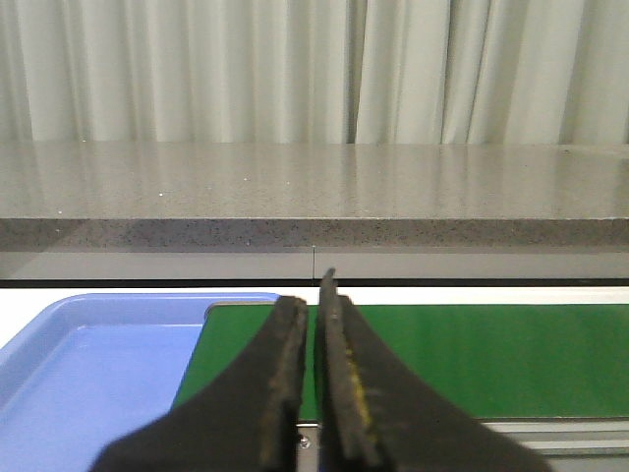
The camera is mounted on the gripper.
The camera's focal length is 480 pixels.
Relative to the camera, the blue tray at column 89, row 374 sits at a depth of 45 centimetres.
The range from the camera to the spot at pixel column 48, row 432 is 38 centimetres.
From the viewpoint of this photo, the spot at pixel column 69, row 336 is 51 centimetres away.
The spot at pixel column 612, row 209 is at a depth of 64 centimetres.
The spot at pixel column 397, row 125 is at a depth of 117 centimetres.
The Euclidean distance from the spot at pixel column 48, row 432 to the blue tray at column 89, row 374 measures 7 centimetres.
